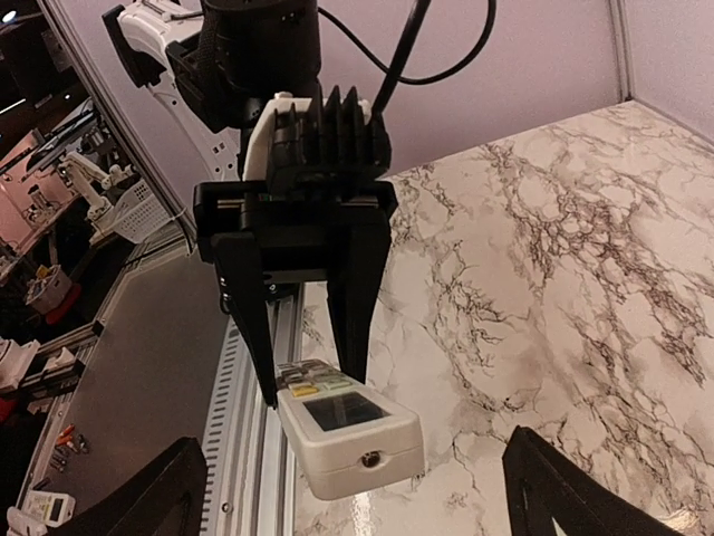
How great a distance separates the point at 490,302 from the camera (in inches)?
15.65

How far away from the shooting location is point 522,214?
18.83 inches

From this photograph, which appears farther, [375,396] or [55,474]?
[55,474]

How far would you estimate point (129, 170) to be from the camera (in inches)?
43.82

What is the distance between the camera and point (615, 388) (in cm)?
26.7

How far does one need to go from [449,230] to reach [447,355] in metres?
0.203

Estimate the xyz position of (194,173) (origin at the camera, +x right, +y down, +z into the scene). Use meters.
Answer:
(-0.322, -0.192, 0.750)

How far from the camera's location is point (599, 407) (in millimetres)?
262

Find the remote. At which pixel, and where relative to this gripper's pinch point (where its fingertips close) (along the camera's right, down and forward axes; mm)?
[351, 430], offset (-1, -6, 6)

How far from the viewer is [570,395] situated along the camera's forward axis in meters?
0.282

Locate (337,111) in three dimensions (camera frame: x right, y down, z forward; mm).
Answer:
(-3, -44, 104)

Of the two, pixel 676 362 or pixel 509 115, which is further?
pixel 509 115

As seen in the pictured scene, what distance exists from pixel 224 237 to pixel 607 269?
39.2cm

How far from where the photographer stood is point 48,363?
0.667 metres

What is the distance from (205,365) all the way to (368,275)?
40.9 centimetres

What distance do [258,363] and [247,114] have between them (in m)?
0.151

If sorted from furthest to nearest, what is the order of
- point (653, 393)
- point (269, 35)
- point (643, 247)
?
point (643, 247) → point (653, 393) → point (269, 35)

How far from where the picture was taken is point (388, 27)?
57.8 cm
